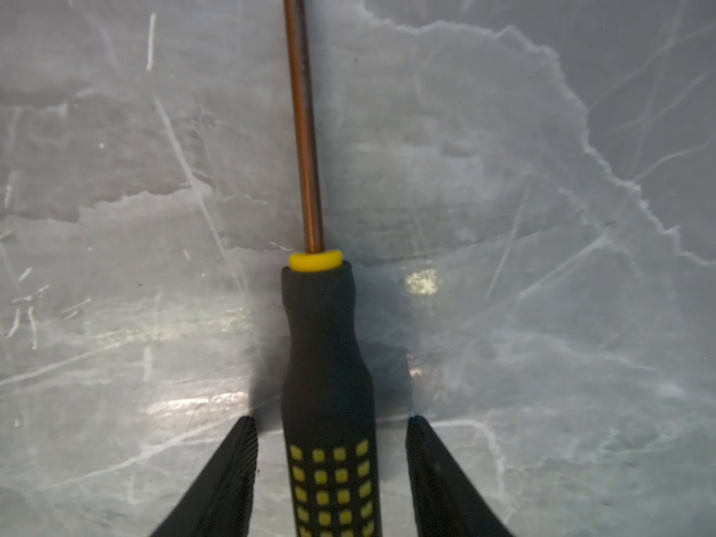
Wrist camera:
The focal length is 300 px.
Q: The spot at (176, 212) — depth? (Unit: centimeters) Just the number.
A: 8.0
Q: How far is it from the spot at (671, 141) over to the spot at (163, 84)? (Unit: centimeters) Just the number.
A: 13.6
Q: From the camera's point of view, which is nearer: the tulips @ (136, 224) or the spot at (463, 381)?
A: tulips not found
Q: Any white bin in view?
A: no
Q: Point to a screwdriver, then give the depth in centimeters.
A: (326, 348), 7.5 cm
